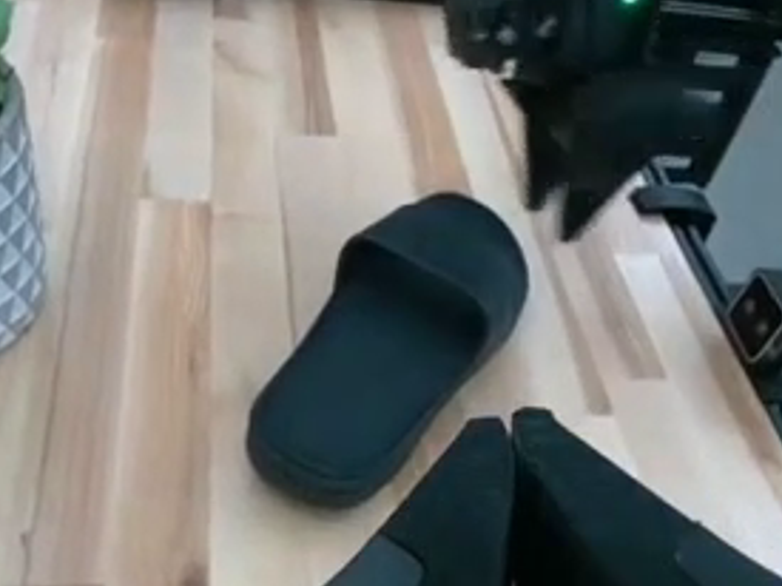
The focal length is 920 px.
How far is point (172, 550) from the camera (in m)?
0.411
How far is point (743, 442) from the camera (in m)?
0.520
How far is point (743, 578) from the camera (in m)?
0.066
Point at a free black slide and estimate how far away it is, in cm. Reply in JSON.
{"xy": [430, 274], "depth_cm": 48.3}
